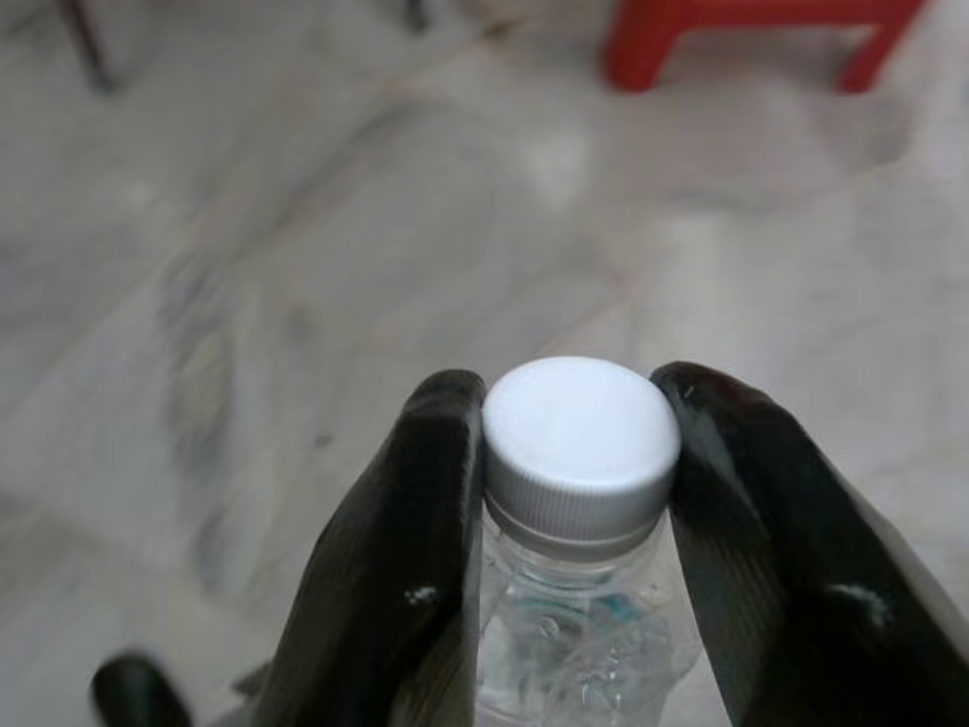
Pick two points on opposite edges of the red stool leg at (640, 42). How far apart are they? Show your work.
Physical size ≈ 8.1 cm
Edge pixels: (612, 33), (669, 51)
Apparent size = √((669 - 612)² + (51 - 33)²) = 60 px
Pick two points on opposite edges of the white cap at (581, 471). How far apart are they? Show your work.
Physical size ≈ 3.0 cm
Edge pixels: (581, 358), (581, 559)
Apparent size = 559 - 358 = 201 px
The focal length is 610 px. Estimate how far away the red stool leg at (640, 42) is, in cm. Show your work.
Distance from the camera = focal length · physical size / apparent size = 610 · 8.1 / 60 = 82.3 cm
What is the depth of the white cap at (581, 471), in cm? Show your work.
Distance from the camera = focal length · physical size / apparent size = 610 · 3.0 / 201 = 9.1 cm
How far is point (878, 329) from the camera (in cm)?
81.7
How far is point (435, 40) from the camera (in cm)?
86.9
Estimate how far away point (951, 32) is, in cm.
87.3
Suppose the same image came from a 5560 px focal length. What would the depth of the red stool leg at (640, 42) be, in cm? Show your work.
Distance from the camera = focal length · physical size / apparent size = 5560 · 8.1 / 60 = 750.6 cm
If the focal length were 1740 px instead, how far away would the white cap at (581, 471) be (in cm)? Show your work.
Distance from the camera = focal length · physical size / apparent size = 1740 · 3.0 / 201 = 26.0 cm
